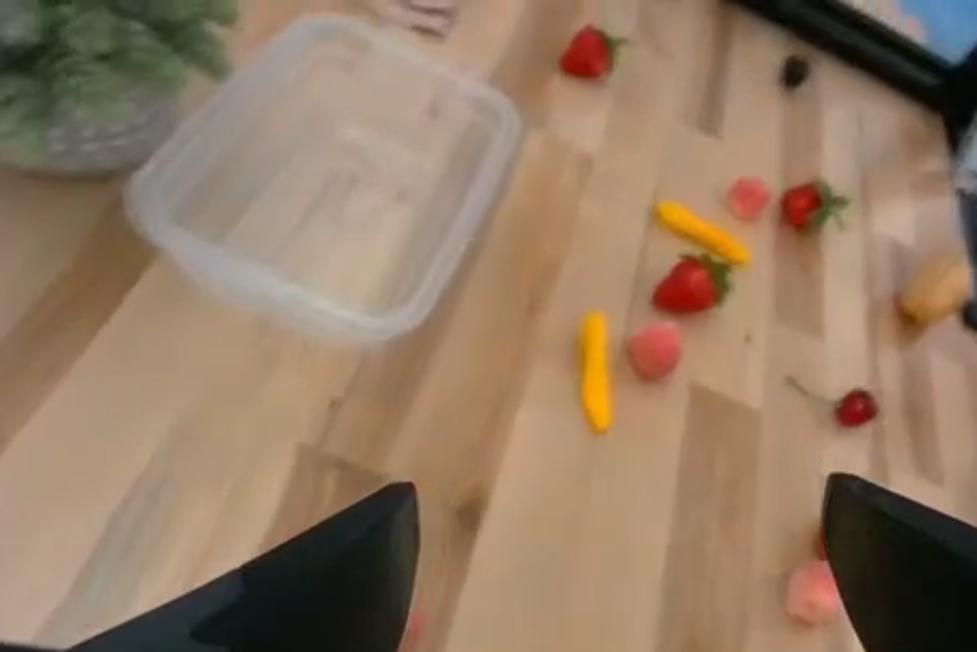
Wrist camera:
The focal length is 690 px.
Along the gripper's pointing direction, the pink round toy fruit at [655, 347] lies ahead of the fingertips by 25 cm.
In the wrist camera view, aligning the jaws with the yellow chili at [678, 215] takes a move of 7 cm to the right and 1 cm up.
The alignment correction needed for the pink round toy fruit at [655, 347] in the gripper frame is 4 cm to the right and 5 cm down.
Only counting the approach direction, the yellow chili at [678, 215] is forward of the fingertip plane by 35 cm.
